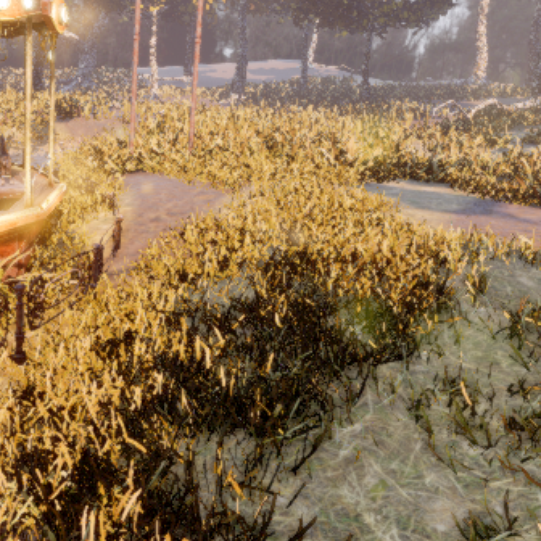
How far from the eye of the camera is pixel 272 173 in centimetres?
1507

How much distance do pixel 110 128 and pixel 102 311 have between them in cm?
2157

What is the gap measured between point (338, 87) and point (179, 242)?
171ft

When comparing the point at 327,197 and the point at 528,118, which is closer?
the point at 327,197

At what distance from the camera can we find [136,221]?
453 inches

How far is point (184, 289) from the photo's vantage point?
8810mm

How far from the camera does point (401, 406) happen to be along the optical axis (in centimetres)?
597

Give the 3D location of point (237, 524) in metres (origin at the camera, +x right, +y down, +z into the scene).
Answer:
(-0.29, 1.85, 4.27)

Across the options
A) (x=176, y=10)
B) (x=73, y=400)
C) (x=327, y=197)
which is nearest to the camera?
(x=73, y=400)

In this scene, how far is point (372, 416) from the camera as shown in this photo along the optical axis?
584 cm

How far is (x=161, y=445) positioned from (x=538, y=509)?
119 inches

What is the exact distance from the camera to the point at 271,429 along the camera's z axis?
17.2 feet

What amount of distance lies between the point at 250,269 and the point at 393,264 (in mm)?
2316

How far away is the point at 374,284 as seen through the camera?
7.90 m

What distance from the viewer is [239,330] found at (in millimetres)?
7548

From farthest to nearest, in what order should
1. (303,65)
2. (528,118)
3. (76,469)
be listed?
(303,65) → (528,118) → (76,469)

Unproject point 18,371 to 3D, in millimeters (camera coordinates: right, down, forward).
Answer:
(-3401, 1330, 6857)

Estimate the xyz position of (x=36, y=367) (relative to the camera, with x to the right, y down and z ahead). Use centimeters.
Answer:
(-316, 128, 687)

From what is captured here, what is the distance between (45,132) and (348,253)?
2295cm

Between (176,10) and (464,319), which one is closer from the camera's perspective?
(464,319)

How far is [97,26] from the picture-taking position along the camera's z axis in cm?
6512

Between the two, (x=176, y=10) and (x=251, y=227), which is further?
(x=176, y=10)

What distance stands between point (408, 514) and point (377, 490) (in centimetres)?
29
